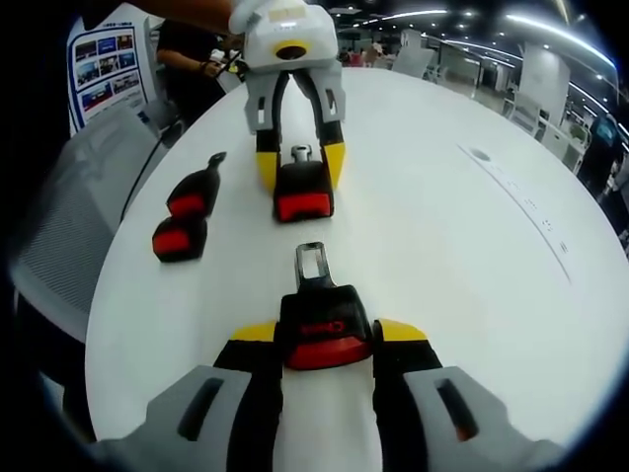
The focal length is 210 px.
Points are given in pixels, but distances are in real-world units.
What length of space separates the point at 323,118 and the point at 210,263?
0.176 m

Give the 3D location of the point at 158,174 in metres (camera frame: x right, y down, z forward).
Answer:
(-0.317, -0.123, 0.324)

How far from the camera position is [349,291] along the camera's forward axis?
12.2 centimetres

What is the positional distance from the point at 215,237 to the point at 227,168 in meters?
0.142

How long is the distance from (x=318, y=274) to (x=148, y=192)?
348 millimetres

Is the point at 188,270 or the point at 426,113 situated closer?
the point at 188,270

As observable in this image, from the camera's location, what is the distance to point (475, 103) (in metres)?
0.563

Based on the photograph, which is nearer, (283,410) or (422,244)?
(283,410)

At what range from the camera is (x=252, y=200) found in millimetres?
232

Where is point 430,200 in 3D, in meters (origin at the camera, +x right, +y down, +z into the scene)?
(0.134, -0.040, 0.214)

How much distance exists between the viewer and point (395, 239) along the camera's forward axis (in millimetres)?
183

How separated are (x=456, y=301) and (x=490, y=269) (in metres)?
0.061

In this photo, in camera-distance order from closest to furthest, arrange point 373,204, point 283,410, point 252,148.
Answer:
point 283,410 < point 373,204 < point 252,148

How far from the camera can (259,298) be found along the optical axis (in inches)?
6.09

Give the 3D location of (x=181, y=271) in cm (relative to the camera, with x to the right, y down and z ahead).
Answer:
(-13.1, 3.5, 17.4)

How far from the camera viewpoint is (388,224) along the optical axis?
194mm

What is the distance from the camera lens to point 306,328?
107 mm

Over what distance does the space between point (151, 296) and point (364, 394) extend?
20.5 cm

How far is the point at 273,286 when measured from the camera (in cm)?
16.1

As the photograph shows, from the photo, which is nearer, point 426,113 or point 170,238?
point 170,238

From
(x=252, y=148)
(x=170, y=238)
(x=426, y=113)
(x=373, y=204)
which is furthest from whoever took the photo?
(x=426, y=113)

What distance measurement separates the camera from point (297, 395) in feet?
0.348

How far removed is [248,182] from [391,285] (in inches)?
8.33
